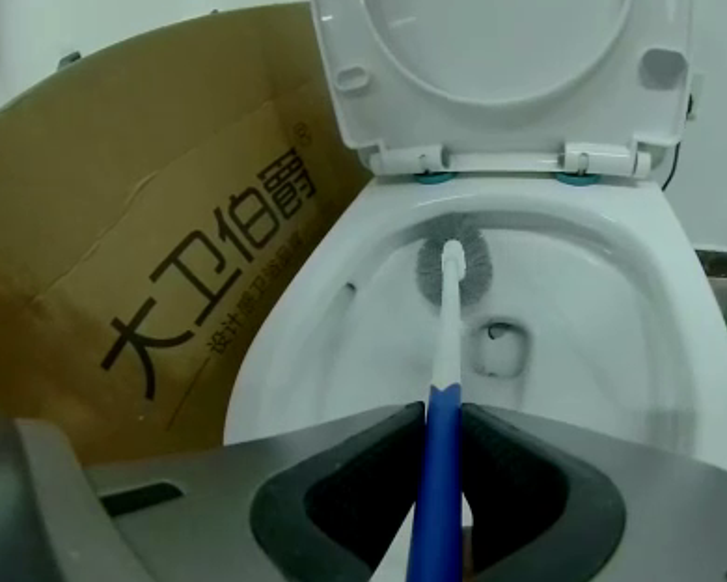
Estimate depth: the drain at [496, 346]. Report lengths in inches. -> 16
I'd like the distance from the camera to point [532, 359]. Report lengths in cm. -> 30
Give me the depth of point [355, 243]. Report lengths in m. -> 0.28
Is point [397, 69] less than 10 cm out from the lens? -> Nope.
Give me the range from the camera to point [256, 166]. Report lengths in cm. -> 33
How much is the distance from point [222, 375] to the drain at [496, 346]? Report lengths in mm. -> 378
